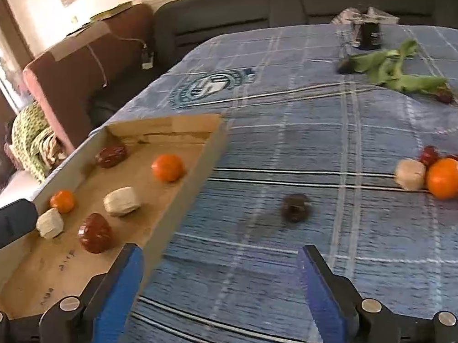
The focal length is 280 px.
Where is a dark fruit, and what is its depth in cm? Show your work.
Position in the image: (295, 206)
Edges: (280, 208), (311, 208)
Apparent size = 311 - 280 = 31 px
True size: about 2.5 cm
Distance from the camera = focal length * true size / apparent size = 280 * 2.5 / 31 = 22.6 cm
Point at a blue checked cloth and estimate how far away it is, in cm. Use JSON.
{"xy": [314, 143], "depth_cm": 28.4}
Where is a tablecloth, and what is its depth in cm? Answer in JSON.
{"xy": [360, 270], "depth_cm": 17.1}
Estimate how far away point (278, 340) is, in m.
0.15
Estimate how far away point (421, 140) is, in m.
0.24
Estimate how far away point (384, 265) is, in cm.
16.6
